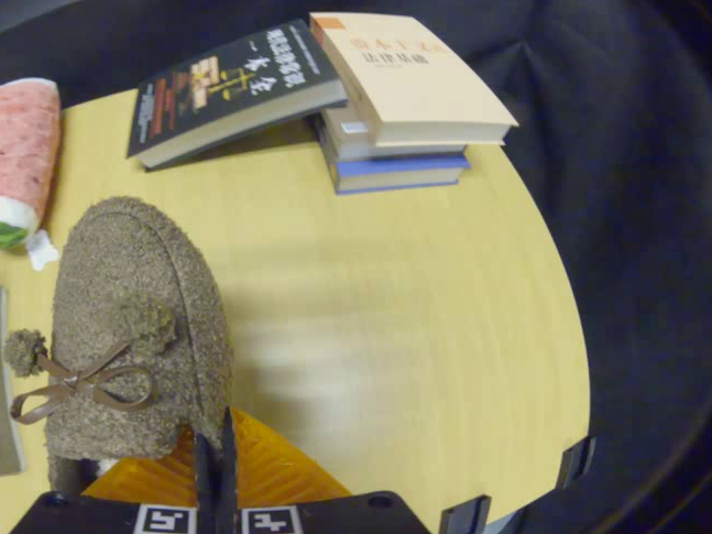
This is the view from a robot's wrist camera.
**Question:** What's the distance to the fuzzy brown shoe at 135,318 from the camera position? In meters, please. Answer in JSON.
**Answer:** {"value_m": 0.100}

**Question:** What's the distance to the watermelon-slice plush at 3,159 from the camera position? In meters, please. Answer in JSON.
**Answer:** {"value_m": 0.224}

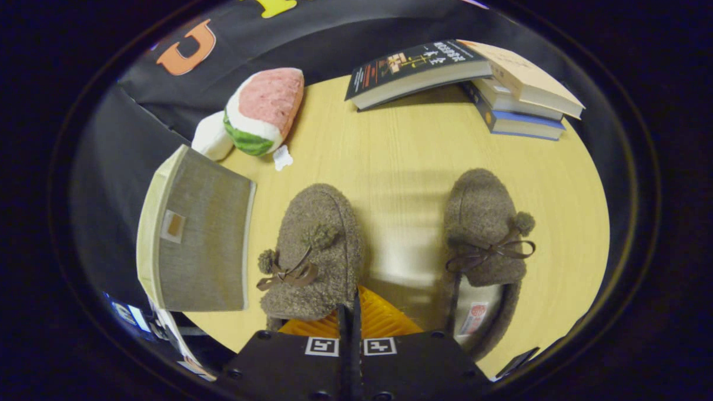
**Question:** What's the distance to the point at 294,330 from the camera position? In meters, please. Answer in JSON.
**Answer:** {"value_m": 0.071}

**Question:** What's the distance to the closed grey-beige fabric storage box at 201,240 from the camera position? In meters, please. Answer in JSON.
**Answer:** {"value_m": 0.187}

